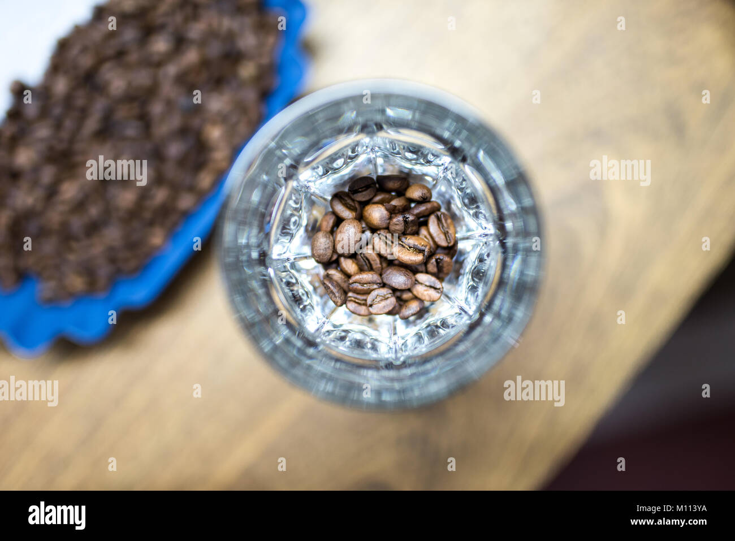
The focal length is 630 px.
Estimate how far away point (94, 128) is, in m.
0.212
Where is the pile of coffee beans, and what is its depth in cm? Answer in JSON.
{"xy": [385, 247], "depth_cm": 17.5}
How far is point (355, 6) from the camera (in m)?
0.214
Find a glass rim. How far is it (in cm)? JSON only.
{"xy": [262, 146], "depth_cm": 16.1}
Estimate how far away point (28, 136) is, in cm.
21.7
